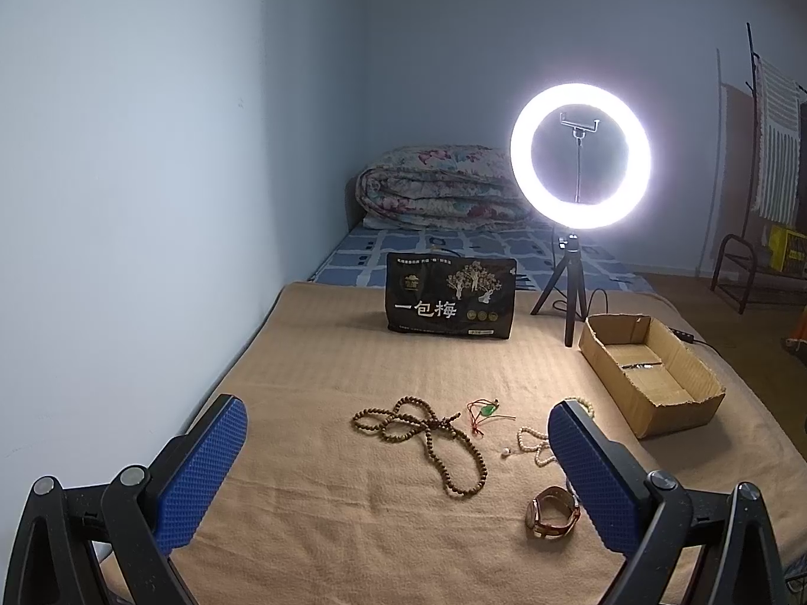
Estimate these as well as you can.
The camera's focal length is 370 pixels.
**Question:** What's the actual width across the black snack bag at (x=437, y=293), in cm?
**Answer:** About 14.3 centimeters, judging by the image.

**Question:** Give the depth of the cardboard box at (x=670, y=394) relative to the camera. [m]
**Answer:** Roughly 0.454 meters.

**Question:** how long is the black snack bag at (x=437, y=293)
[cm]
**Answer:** Probably 23.4 centimeters.

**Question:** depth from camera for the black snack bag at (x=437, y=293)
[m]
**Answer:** The black snack bag at (x=437, y=293) sits about 0.656 meters away.

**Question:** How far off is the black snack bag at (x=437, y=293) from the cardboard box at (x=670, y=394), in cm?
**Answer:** Roughly 45.6 centimeters in a straight line.

